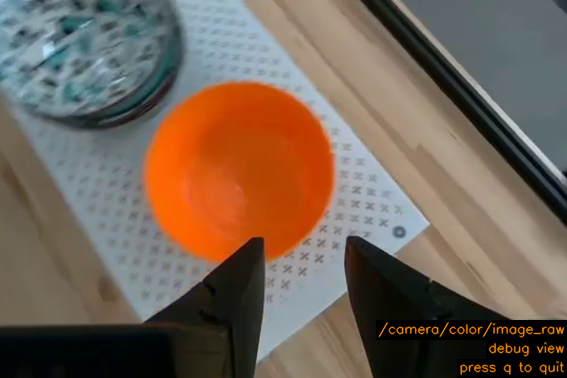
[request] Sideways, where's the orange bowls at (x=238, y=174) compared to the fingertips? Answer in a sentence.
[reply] It's 39 mm left.
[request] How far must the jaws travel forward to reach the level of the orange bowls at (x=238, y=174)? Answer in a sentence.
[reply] That'd be 145 mm.
